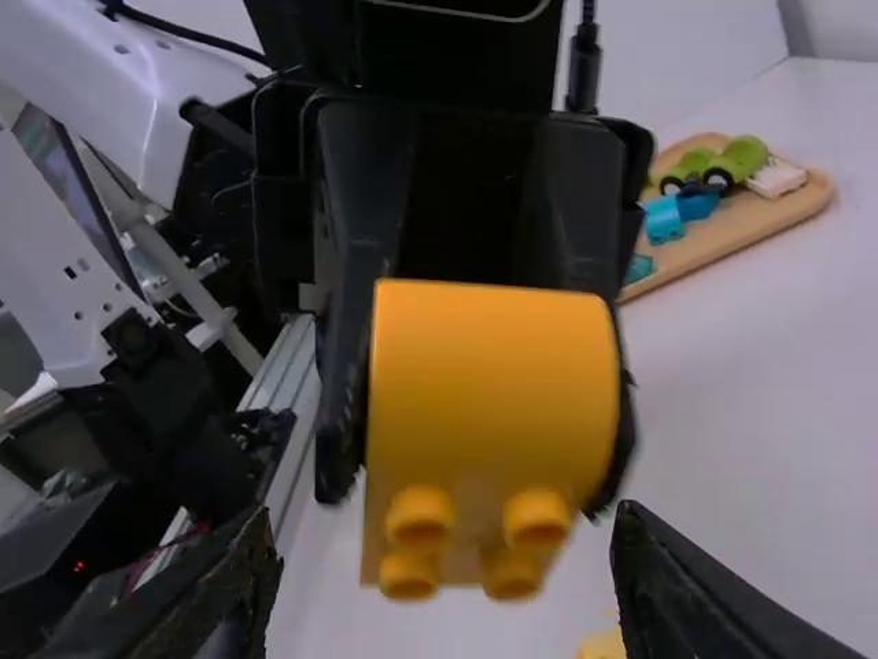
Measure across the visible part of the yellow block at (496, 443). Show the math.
Physical size ~ 3.1 cm
Opposite edges: (368, 438), (612, 448)
Size in pixels = sqrt((612 - 368)**2 + (448 - 438)**2) = 244 px
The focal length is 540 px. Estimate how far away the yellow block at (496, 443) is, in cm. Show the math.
Distance from the camera = focal length * physical size / size in pixels = 540 * 3.1 / 244 = 6.9 cm
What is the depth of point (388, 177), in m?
0.097
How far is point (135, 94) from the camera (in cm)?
21.8
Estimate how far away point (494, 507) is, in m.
0.075
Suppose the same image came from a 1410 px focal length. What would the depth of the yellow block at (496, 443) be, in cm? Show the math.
Distance from the camera = focal length * physical size / size in pixels = 1410 * 3.1 / 244 = 17.9 cm
